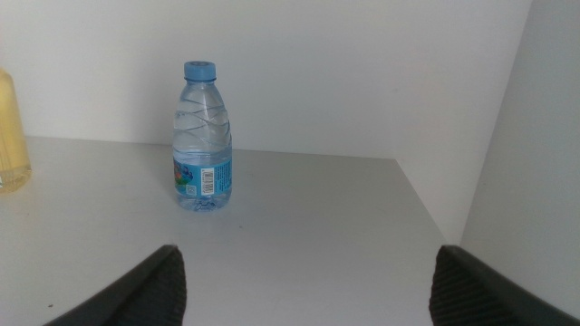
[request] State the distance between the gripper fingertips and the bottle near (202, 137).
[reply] about 36.1 centimetres
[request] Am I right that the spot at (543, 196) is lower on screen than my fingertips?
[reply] no
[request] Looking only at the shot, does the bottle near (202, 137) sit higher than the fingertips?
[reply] yes
